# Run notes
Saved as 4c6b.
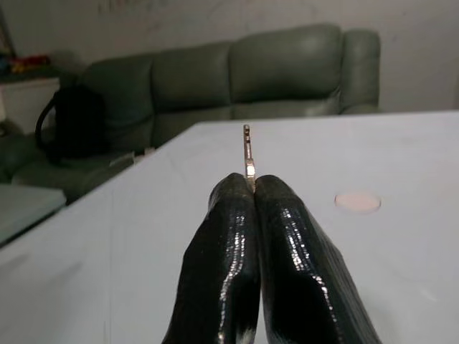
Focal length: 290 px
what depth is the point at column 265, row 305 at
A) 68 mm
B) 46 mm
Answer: A
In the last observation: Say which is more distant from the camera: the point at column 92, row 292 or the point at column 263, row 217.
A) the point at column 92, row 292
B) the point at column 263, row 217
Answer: A
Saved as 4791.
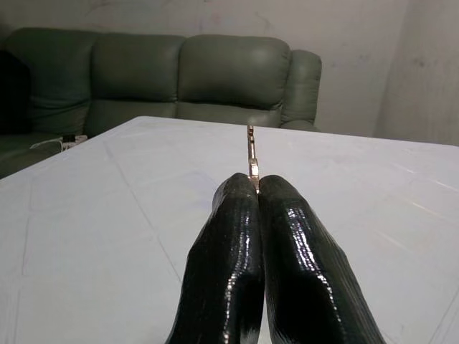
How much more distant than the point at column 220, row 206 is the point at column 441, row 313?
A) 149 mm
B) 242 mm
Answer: A
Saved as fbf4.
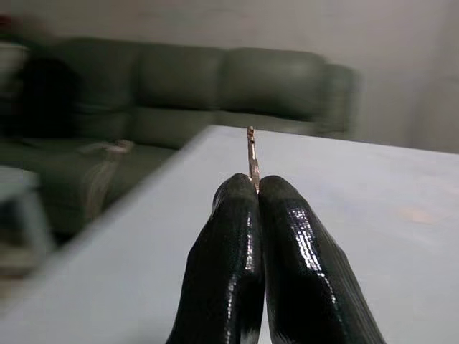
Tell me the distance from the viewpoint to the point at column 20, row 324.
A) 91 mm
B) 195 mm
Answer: B
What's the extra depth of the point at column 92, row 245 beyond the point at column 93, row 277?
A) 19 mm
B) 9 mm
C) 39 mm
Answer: C
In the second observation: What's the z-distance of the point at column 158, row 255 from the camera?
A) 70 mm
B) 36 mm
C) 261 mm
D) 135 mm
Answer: C
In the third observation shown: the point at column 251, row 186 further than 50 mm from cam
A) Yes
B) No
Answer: A
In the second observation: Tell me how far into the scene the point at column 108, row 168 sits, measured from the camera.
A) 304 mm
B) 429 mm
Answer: B
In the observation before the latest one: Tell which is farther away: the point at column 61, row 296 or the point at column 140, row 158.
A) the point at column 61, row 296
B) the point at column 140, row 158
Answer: B
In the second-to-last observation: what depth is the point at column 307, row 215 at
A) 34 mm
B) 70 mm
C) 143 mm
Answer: B
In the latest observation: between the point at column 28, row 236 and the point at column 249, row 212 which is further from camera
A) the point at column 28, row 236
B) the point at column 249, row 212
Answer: A
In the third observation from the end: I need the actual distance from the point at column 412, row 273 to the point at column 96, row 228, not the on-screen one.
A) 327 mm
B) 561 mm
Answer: A
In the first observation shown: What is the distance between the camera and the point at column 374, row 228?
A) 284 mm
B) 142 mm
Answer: A
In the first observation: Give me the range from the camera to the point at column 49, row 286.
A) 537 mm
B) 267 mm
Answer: B
